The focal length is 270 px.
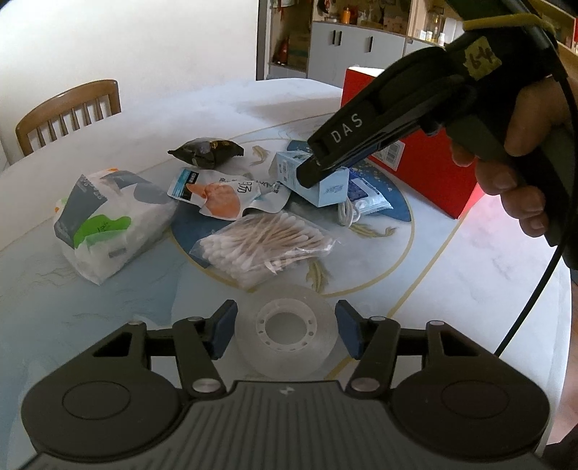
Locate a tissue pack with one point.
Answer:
(108, 224)

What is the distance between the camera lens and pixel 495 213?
279mm

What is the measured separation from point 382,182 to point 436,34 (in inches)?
85.96

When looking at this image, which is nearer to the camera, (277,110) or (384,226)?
(384,226)

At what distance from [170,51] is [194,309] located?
1.194m

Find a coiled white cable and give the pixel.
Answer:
(349, 213)

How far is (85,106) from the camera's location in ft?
2.424

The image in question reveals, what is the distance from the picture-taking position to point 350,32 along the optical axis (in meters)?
1.749

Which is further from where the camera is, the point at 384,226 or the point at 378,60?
the point at 378,60

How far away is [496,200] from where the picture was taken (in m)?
0.303

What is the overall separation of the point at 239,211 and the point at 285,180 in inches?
2.01

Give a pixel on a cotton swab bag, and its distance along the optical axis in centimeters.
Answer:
(264, 242), 18.5 centimeters

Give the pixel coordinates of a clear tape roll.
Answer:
(285, 331)

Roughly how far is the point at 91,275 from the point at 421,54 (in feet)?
0.813

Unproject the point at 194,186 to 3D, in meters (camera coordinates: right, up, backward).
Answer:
(-0.081, 0.050, -0.228)

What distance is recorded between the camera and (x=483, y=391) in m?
0.047

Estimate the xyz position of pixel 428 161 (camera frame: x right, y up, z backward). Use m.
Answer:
(0.156, 0.089, -0.258)

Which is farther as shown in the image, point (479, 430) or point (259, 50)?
point (259, 50)

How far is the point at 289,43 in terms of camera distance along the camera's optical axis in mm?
2312

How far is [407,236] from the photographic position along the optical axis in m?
0.230

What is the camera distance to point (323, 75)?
2.219m
